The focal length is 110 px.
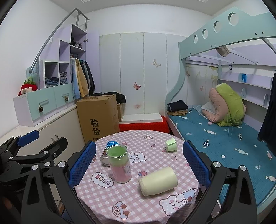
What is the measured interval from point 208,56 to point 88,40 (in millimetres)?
1993

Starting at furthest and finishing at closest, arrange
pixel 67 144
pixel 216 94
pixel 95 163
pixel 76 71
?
pixel 216 94, pixel 76 71, pixel 95 163, pixel 67 144

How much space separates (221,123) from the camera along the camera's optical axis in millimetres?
1183

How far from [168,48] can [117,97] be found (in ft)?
3.964

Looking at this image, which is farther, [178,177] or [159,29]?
[159,29]

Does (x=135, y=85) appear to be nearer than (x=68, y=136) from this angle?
No

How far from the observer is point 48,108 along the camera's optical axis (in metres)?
0.814

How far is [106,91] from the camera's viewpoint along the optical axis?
1854 mm

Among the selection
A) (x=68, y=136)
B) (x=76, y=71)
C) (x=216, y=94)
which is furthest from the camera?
(x=216, y=94)

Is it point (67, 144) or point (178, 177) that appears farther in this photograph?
point (178, 177)

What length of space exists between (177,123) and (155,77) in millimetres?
870

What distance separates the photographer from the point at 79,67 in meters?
1.286

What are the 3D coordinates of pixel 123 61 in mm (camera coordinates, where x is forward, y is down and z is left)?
(1702, -854, 255)

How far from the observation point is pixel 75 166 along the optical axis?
7.0cm

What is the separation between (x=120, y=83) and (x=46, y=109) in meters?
1.277

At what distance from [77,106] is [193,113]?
5.817 feet

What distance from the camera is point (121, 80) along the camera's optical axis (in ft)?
5.926

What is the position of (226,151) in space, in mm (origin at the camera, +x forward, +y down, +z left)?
(729, 374, -829)

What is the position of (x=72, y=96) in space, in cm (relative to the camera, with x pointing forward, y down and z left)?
(126.9, -19.6, 86.9)

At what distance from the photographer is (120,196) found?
0.276m

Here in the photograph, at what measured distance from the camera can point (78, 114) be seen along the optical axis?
4.013 feet

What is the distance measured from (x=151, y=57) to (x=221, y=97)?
4.257 feet

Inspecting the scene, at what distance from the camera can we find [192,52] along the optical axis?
1.175m
